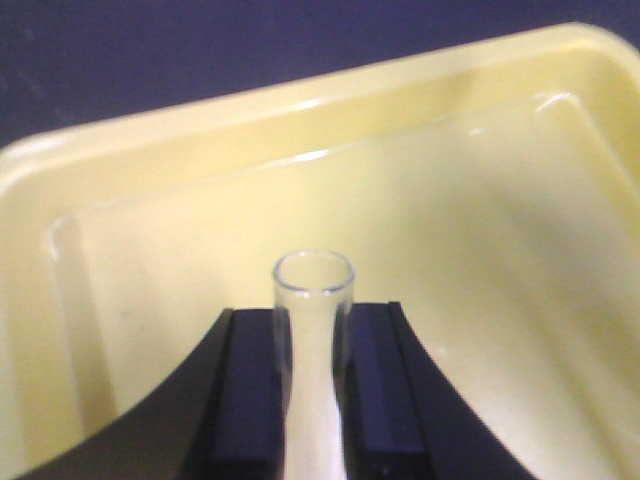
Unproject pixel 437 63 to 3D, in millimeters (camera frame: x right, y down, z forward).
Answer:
(66, -81, 254)

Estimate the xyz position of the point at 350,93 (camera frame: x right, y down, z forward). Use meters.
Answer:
(0.020, -0.063, 0.242)

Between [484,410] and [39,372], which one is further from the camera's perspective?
[484,410]

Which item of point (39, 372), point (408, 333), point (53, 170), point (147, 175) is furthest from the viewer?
point (147, 175)

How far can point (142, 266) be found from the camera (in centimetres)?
22.6

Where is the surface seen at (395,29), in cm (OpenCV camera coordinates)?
(5.1, -11.4, 29.6)

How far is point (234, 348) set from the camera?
0.308 ft

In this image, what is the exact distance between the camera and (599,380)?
0.23 meters

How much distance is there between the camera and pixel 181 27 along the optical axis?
0.905ft

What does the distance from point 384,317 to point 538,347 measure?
169 millimetres

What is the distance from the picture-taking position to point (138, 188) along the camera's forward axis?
236mm

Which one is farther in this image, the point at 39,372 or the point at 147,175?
the point at 147,175

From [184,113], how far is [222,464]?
0.584 feet

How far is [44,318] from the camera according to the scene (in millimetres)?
195

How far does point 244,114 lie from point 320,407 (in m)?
0.15

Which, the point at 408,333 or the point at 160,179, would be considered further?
the point at 160,179

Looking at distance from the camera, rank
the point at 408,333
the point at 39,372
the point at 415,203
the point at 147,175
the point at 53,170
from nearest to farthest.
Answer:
the point at 408,333, the point at 39,372, the point at 53,170, the point at 147,175, the point at 415,203

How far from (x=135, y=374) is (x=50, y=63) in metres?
0.17

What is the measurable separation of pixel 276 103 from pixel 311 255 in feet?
0.31

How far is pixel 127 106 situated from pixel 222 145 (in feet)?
0.19

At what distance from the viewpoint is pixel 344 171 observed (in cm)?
25.7

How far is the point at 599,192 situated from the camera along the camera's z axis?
0.27 m

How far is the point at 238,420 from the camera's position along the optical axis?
0.254ft
